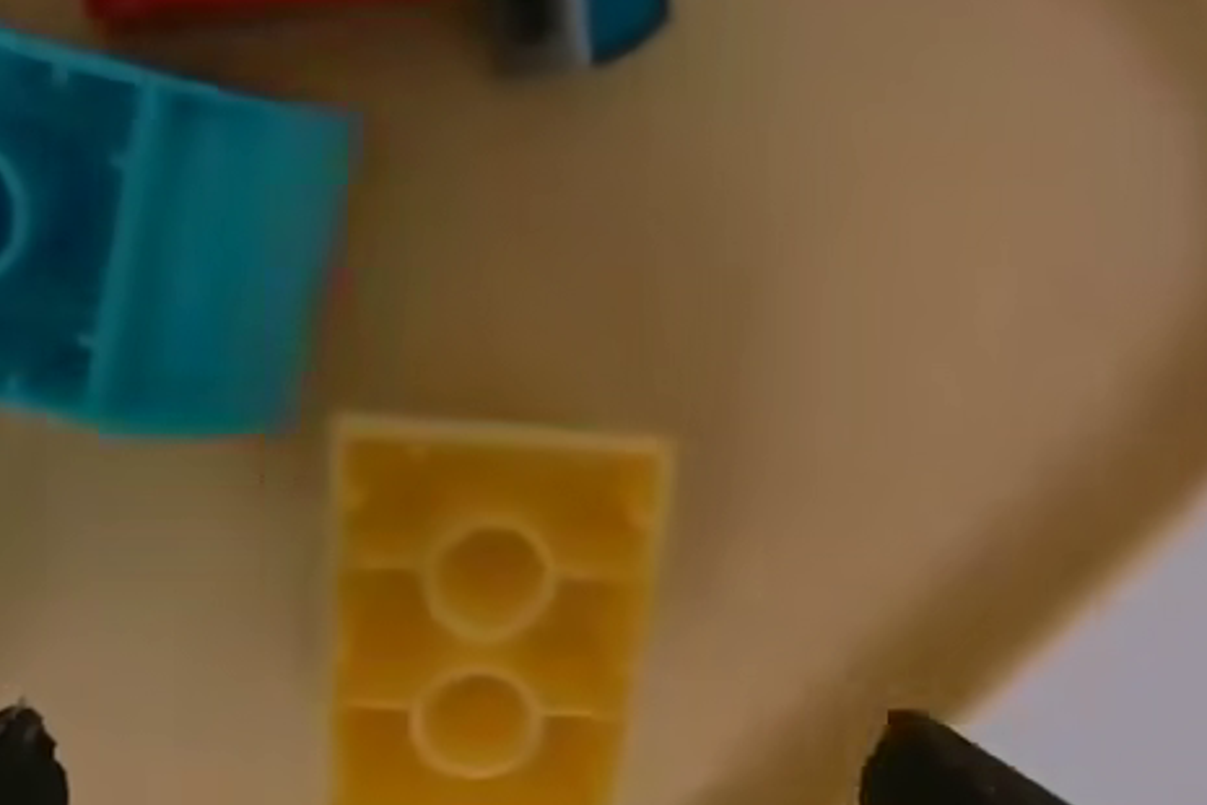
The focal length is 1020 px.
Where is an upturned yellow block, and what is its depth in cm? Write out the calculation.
Position in the image: (489, 640)
Endpoints: (338, 631), (639, 648)
Size in pixels = √((639 − 338)² + (648 − 631)²) = 301 px
Actual size ≈ 3.0 cm
Distance = focal length × actual size ÷ size in pixels = 1020 × 3.0 ÷ 301 = 10.2 cm
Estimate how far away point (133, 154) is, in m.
0.087
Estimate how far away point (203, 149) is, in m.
0.088
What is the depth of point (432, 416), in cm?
11.6
